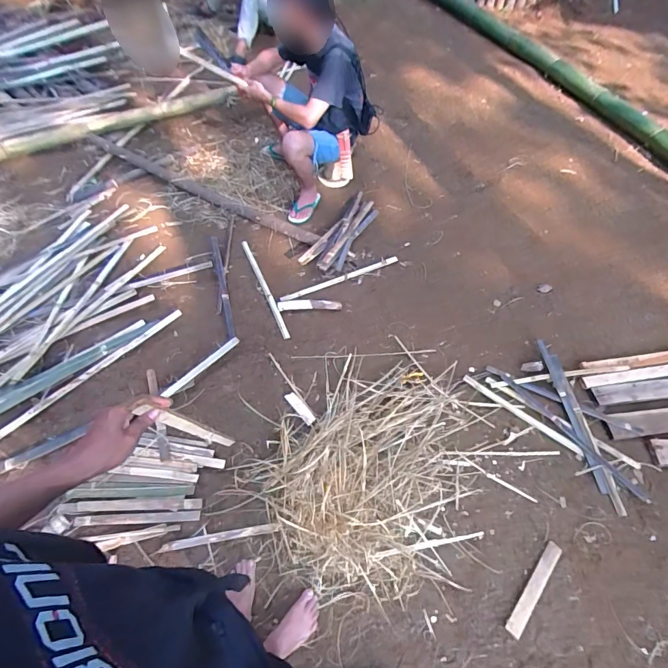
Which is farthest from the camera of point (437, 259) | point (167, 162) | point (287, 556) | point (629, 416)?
point (167, 162)

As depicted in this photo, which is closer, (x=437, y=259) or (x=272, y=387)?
(x=272, y=387)

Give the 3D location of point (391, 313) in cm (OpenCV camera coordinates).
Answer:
(27.0, -9.5, 185.9)

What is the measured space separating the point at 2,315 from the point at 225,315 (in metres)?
0.935

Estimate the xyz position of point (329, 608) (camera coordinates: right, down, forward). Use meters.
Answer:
(-0.013, 0.827, 1.185)

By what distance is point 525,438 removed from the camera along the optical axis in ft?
5.087

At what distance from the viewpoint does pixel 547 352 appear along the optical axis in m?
1.719

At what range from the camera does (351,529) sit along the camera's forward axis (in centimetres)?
126.4

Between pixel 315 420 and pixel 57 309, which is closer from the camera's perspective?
pixel 315 420

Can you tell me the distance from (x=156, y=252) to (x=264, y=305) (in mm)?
646

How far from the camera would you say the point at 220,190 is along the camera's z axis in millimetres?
2282

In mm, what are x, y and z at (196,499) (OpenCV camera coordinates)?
(-467, 562, 1332)

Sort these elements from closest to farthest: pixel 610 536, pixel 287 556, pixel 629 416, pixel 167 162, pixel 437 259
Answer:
1. pixel 287 556
2. pixel 610 536
3. pixel 629 416
4. pixel 437 259
5. pixel 167 162

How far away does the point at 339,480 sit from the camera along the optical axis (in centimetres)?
134.6

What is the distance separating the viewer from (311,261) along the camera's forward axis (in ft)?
6.301

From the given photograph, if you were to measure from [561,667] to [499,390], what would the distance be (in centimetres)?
89.8

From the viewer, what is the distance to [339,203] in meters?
2.257

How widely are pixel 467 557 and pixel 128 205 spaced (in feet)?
7.483

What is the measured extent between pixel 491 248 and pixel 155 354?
5.751ft

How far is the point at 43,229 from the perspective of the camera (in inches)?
80.19

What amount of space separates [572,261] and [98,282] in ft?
7.763

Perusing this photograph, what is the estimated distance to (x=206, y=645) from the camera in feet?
1.280

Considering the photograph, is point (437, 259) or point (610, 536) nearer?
point (610, 536)
